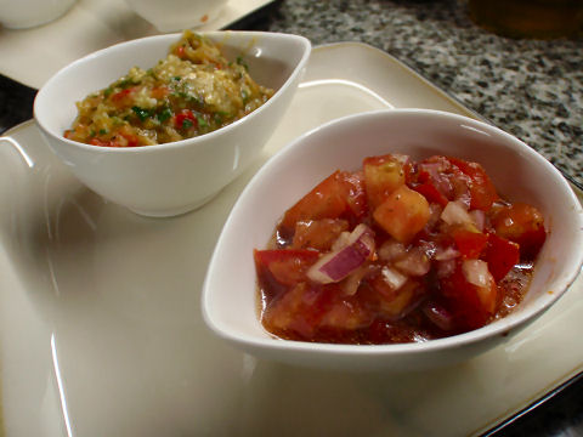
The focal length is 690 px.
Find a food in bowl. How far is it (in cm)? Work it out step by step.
Location: (397, 254)
Endpoints: (259, 281), (543, 227)
Size in pixels = √((543 - 259)² + (281 - 227)²) = 289 px
Physical size ≈ 9.2 cm
Distance = focal length × physical size / size in pixels = 690 × 9.2 / 289 = 22.0 cm
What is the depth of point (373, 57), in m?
0.345
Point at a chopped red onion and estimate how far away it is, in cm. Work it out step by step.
Location: (344, 257)
Endpoints: (313, 281), (373, 234)
Size in pixels = √((373 - 313)² + (281 - 234)²) = 76 px
Physical size ≈ 2.3 cm
Distance = focal length × physical size / size in pixels = 690 × 2.3 / 76 = 20.9 cm
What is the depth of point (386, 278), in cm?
21.4
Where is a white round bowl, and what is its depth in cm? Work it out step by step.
Location: (182, 158)
Endpoints: (56, 153), (296, 88)
Size in pixels = √((296 - 56)² + (153 - 88)²) = 249 px
Physical size ≈ 9.8 cm
Distance = focal length × physical size / size in pixels = 690 × 9.8 / 249 = 27.2 cm
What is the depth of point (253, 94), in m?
0.298
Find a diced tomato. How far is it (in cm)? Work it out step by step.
Location: (318, 203)
Endpoints: (278, 230), (349, 185)
Size in pixels = √((349 - 278)² + (230 - 185)²) = 84 px
Physical size ≈ 2.9 cm
Distance = focal length × physical size / size in pixels = 690 × 2.9 / 84 = 23.8 cm
